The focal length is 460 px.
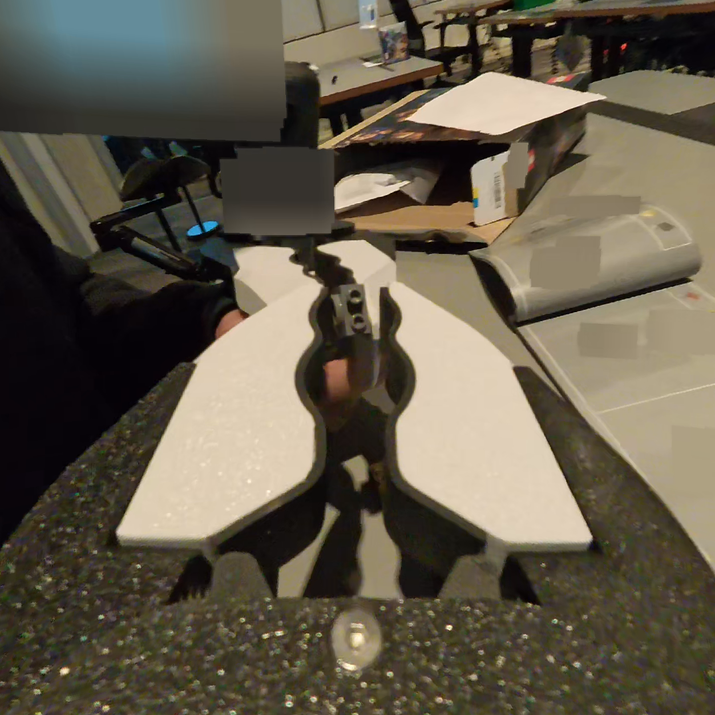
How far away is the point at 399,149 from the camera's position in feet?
1.86

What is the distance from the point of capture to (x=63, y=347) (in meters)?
0.26

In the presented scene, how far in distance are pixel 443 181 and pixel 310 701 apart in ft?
1.94

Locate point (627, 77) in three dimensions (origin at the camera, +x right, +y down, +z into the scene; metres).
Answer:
(0.474, -0.495, 0.768)

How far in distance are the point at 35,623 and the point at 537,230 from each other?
41.7 centimetres

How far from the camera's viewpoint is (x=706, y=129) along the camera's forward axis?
0.52 meters

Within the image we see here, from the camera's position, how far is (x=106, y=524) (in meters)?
0.07

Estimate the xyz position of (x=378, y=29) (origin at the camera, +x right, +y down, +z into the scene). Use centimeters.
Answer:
(9.4, -148.8, 194.6)

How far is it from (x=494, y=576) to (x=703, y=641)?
0.02 meters

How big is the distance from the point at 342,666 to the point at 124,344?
0.33m

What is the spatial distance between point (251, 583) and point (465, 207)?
49.5 cm

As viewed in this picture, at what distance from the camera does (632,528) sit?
0.07 metres

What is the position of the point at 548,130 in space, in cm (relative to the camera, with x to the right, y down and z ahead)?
(20.1, -24.2, 46.4)

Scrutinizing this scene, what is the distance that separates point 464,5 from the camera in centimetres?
393.4

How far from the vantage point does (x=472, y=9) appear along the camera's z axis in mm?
3835

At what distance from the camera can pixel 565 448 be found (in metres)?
0.08

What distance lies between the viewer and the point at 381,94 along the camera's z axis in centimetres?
179.4
